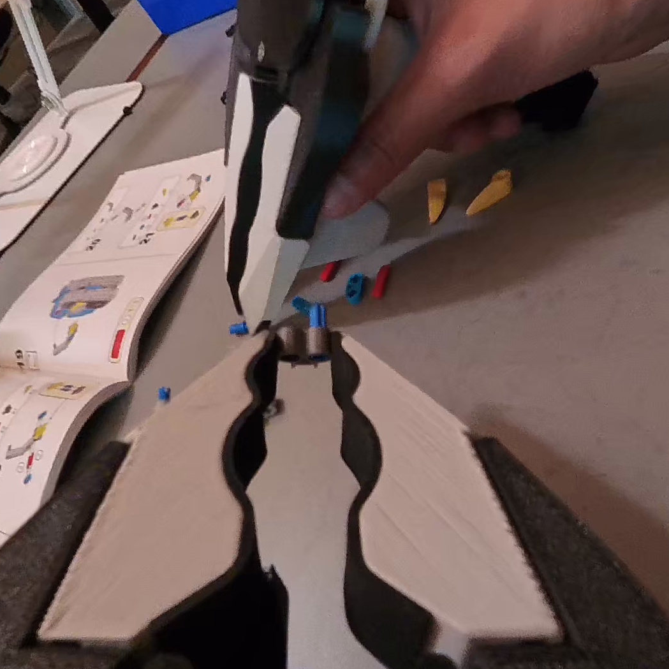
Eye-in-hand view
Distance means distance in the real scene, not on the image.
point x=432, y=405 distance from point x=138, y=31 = 690 mm
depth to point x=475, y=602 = 65 mm
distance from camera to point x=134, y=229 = 349 mm
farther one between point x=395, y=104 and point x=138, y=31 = Point x=138, y=31
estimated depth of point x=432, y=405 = 105 mm
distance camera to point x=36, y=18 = 3281 mm
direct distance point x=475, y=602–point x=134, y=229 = 340 mm
